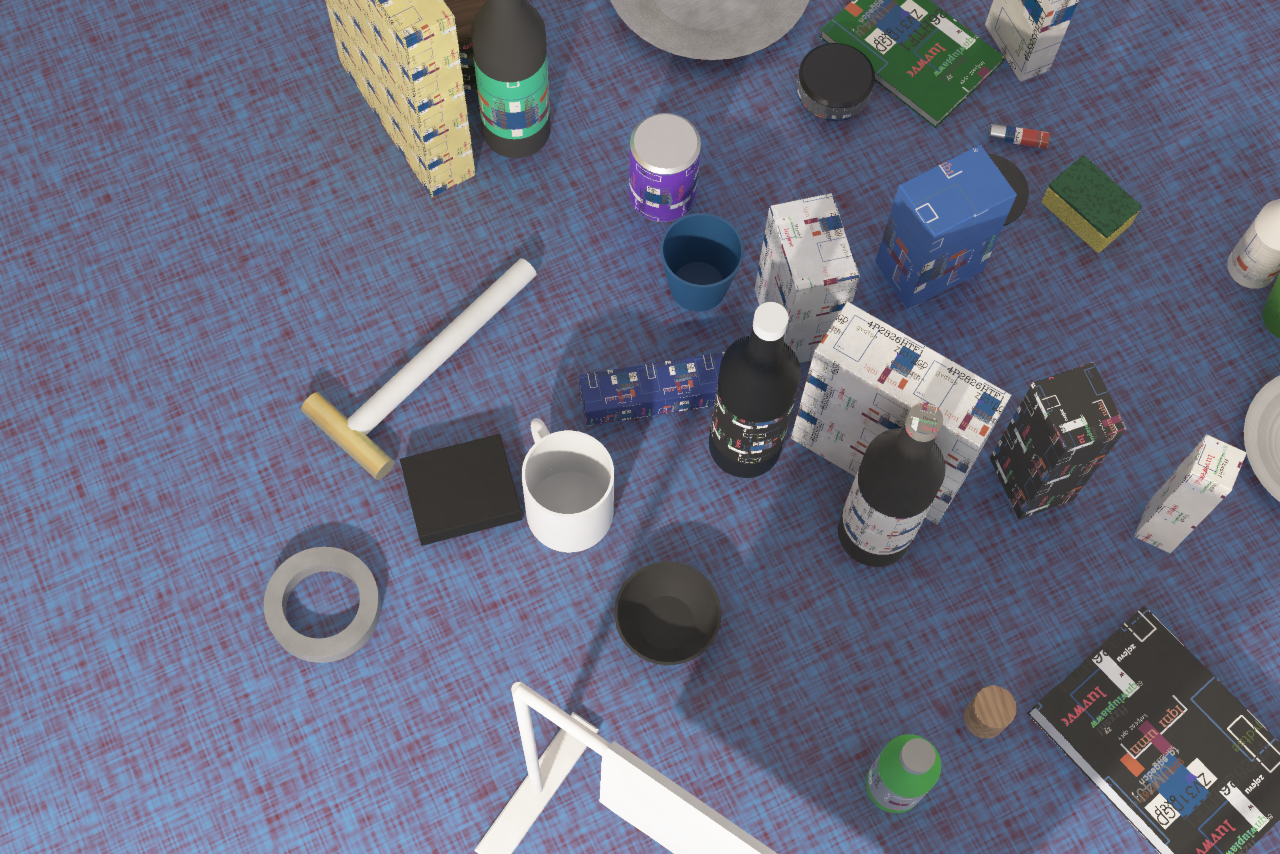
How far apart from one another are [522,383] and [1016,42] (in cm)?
67.8

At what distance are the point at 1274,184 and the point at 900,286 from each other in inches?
17.77

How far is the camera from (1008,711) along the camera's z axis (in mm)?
1657

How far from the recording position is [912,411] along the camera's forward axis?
1.499 metres

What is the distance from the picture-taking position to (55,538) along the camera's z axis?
1.755m

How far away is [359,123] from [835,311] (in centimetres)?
59.0

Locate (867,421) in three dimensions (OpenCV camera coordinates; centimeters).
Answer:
(21.8, -0.5, 167.0)

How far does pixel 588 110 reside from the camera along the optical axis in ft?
6.419

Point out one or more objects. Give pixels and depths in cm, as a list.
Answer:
- sponge [1091,203]: 187.8 cm

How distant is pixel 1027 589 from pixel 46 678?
97.3 cm

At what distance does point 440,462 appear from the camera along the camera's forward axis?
176.4cm

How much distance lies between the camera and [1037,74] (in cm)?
198.4

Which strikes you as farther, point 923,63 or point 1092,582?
point 923,63

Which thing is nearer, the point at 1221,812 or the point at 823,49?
the point at 1221,812

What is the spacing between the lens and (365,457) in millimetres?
1768

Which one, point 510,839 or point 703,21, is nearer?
point 510,839

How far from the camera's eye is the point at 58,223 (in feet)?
6.199

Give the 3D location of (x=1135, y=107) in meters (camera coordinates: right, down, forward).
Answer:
(0.560, -0.361, 1.973)
